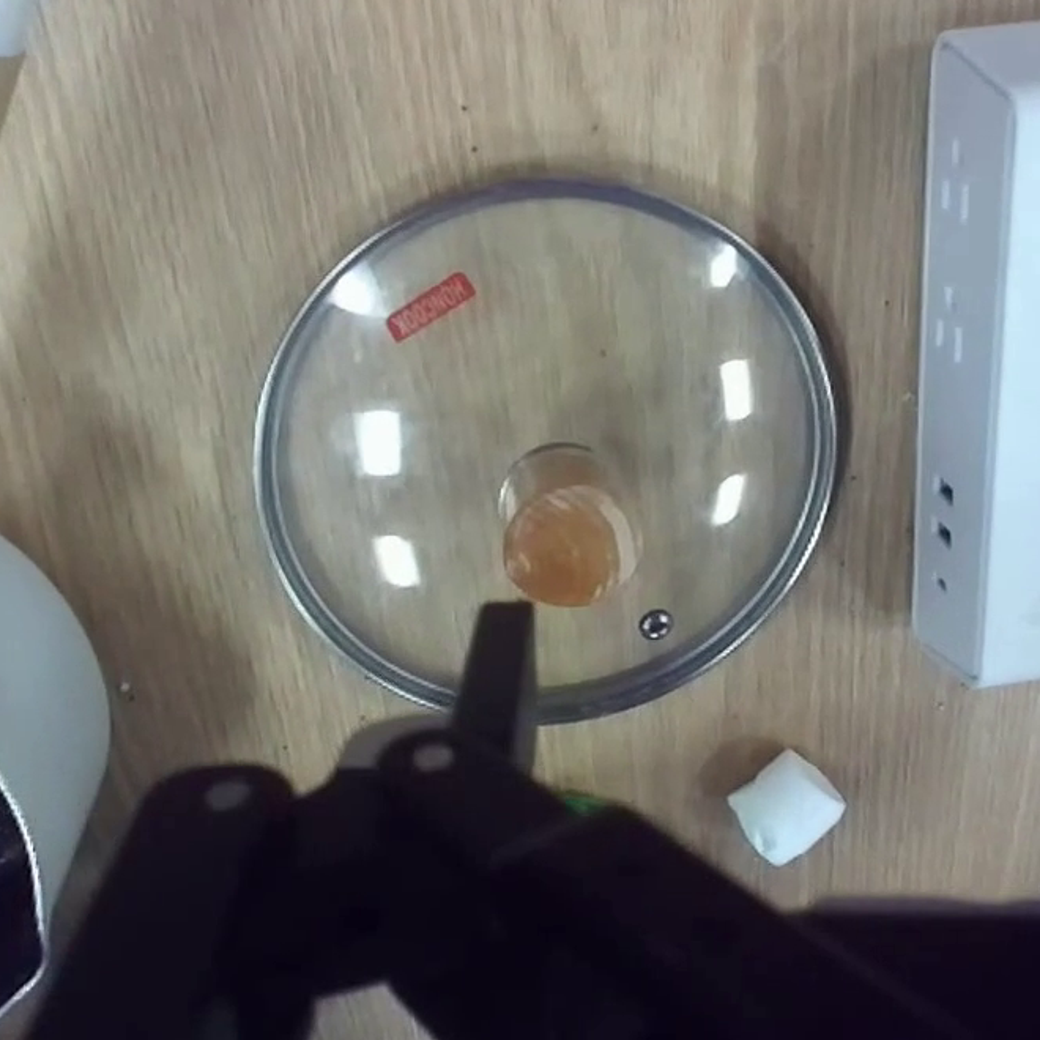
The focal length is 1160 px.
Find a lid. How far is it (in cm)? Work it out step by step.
Position in the image: (547, 416)
Edge pixels: (261, 407), (832, 489)
Size in the image = sqrt((832 - 261)^2 + (489 - 407)^2) = 577 px
Real size: about 17.0 cm
Distance = focal length * real size / size in the image = 1160 * 17.0 / 577 = 34.2 cm
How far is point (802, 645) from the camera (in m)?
0.384
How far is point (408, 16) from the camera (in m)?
0.298
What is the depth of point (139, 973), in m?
0.085
